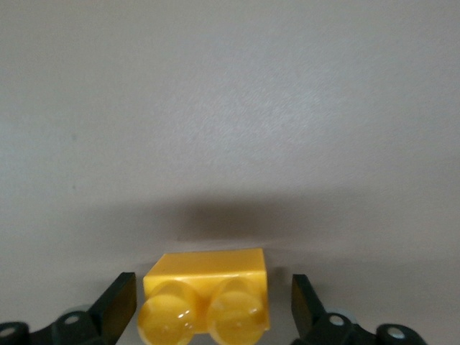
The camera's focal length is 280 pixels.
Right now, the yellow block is 31 millimeters from the gripper tips.
